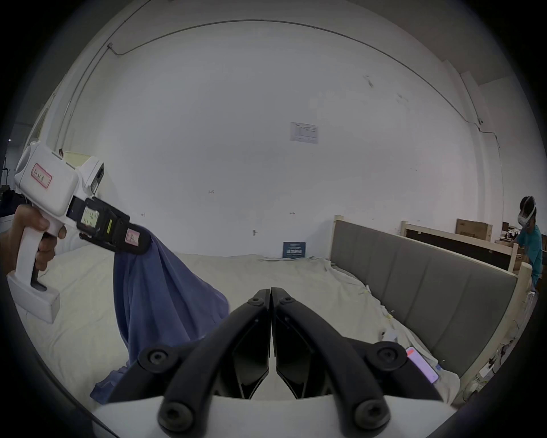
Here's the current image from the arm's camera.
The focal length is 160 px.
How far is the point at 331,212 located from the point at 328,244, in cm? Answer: 25.8cm
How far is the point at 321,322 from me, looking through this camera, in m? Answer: 0.063m
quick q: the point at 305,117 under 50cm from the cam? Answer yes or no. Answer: no
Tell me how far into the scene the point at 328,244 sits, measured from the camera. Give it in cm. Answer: 125.3cm
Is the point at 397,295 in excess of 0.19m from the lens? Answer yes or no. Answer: yes
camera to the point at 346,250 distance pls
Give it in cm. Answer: 90.6cm
